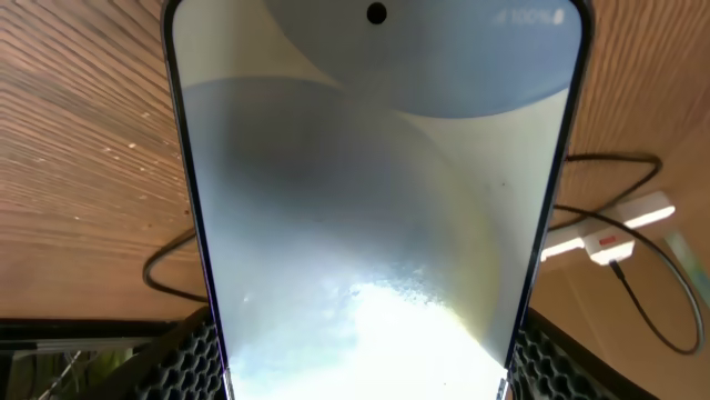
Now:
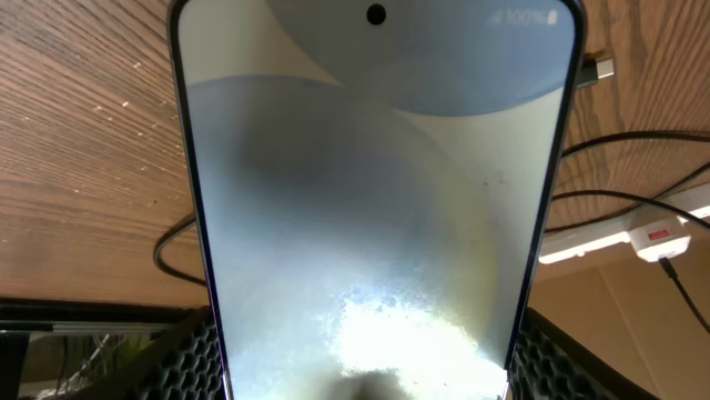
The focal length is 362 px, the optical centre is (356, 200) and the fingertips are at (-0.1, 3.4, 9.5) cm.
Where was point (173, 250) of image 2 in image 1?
[163, 267]
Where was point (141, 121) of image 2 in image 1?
[144, 159]
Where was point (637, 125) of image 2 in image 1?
[579, 148]
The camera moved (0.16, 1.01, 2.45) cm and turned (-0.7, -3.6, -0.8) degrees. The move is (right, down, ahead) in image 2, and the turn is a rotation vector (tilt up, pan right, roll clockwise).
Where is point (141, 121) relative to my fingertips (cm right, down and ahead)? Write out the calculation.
In image 1: (144, 159)
Lens distortion: small
Without the rotation = (144, 159) rotated by (0.7, 3.6, 0.8) degrees = (174, 153)
Shift in x = 174 − 141 = 33 px
Pixels from centre = 174 − 356 = -182 px
Depth = (focal length × move right − pixels from centre × move ahead) ÷ shift = (362 × 0.16 − (-182) × 2.45) ÷ 33 = (57.92 − (-445.9)) ÷ 33 = 503.82 ÷ 33 = 15.3 cm
Right of the camera = (x − centre x) × depth ÷ focal length = (141 − 356) × 15.3 ÷ 362 = -9.1 cm
Down from the camera = (y − centre y) × depth ÷ focal length = (121 − 200) × 15.3 ÷ 362 = -3.3 cm
From the fingertips = (right, down, depth) − fingertips = (-9.1, -3.3, 15.3) − (-0.1, 3.4, 9.5) = (-9.0, -6.7, 5.8) cm
Between the fingers? no
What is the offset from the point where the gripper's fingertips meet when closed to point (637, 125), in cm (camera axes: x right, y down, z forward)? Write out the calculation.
In image 1: (579, 148)
Lens distortion: small
Without the rotation = (579, 148) rotated by (0.7, 3.6, 0.8) degrees = (613, 145)
Shift in x = 613 − 637 = -24 px
Pixels from centre = 613 − 356 = 257 px
Depth = (focal length × move right − pixels from centre × move ahead) ÷ shift = (362 × 0.16 − 257 × 2.45) ÷ (-24) = (57.92 − 629.65) ÷ (-24) = -571.73 ÷ (-24) = 23.8 cm
Right of the camera ≈ 18.8 cm
Down from the camera ≈ -5.0 cm
From the fingertips = (right, down, depth) − fingertips = (18.8, -5.0, 23.8) − (-0.1, 3.4, 9.5) = (18.9, -8.4, 14.3) cm
Between the fingers? no
